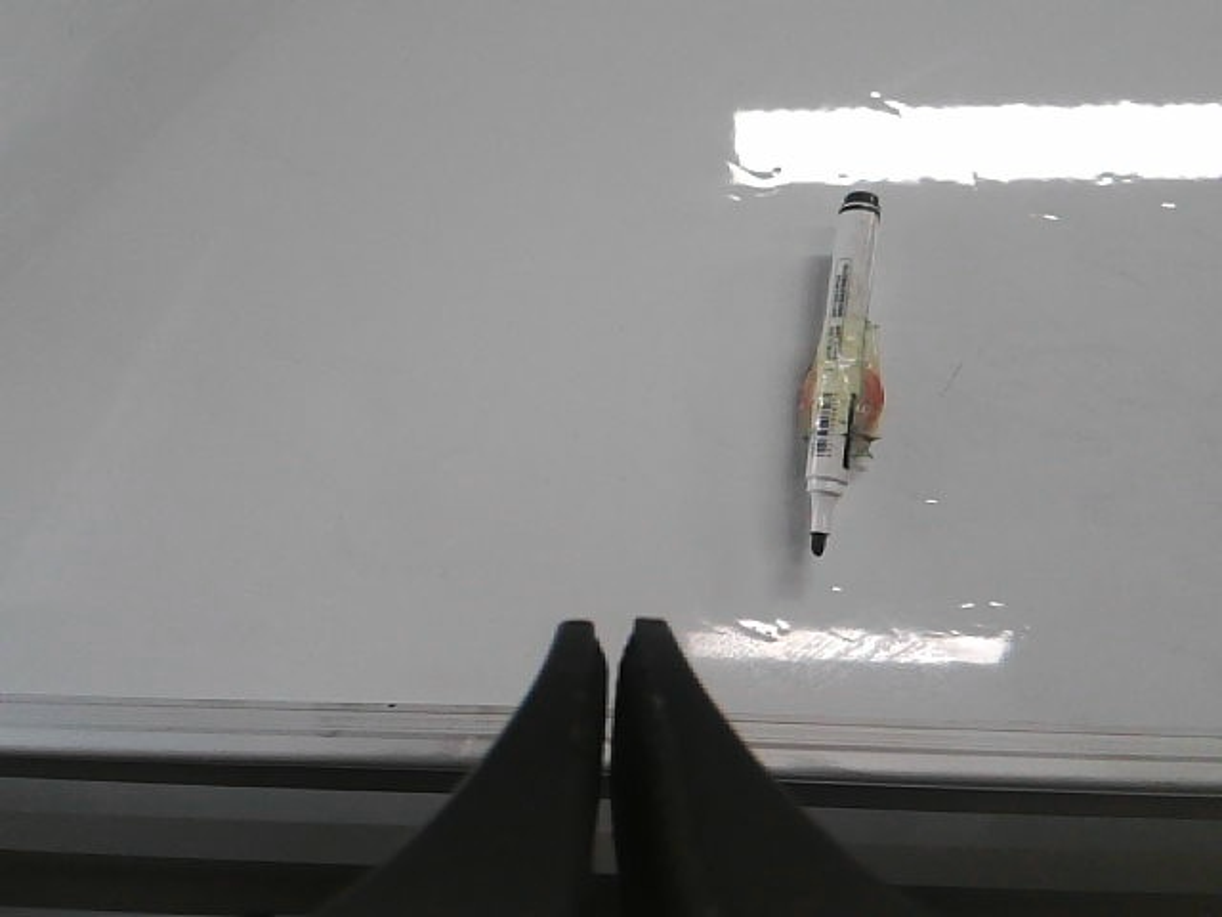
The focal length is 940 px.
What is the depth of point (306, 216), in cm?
38.5
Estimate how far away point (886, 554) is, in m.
0.341
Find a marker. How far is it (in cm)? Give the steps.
Position in the image: (842, 392)
Edge pixels: (842, 203), (842, 493)
Size in the image = 493 − 203 = 290 px
Real size ≈ 11.0 cm
Distance from the camera = focal length × real size / size in the image = 940 × 11.0 / 290 = 35.7 cm
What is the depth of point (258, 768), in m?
0.323
